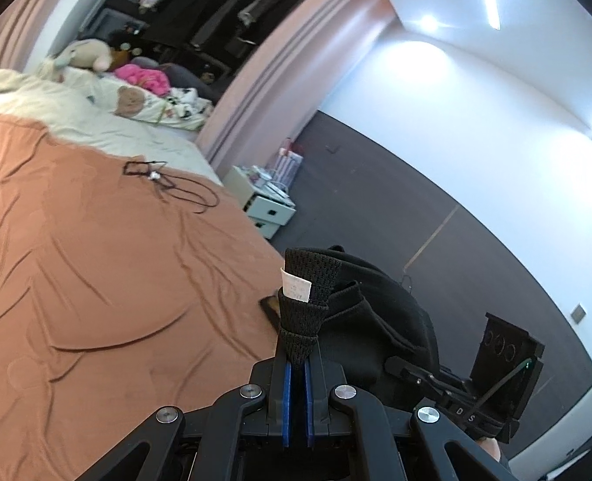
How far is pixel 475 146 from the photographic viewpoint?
1.271 metres

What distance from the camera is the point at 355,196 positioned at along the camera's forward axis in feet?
5.530

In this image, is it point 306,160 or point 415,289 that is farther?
point 306,160

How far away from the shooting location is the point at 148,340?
38.3 cm

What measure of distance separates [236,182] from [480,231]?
1.479 meters

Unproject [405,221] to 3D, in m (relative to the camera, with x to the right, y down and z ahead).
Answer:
(0.634, -0.121, 1.478)

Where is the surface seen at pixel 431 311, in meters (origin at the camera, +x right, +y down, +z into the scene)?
(0.740, 0.373, 1.308)

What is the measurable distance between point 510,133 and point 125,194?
74.75 inches

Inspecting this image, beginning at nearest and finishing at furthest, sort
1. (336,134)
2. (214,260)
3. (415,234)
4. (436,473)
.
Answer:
(436,473), (214,260), (415,234), (336,134)

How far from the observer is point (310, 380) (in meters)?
0.082

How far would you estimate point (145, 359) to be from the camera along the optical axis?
0.351 m

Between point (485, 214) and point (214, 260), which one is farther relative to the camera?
point (485, 214)

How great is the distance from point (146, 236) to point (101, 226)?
122 mm

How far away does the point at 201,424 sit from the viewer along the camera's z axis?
6.1 centimetres

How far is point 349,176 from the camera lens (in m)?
1.730

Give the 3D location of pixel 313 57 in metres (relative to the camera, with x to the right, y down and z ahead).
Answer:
(0.115, -1.240, 1.522)

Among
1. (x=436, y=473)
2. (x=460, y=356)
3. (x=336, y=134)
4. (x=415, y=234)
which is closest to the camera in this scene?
(x=436, y=473)

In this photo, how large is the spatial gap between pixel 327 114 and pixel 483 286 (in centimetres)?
159.4

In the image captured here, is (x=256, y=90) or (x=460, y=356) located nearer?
(x=460, y=356)

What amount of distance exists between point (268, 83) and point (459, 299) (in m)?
1.672

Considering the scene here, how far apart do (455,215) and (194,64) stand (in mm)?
2270

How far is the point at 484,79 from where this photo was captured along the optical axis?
1.238 meters

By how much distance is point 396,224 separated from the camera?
1505 millimetres
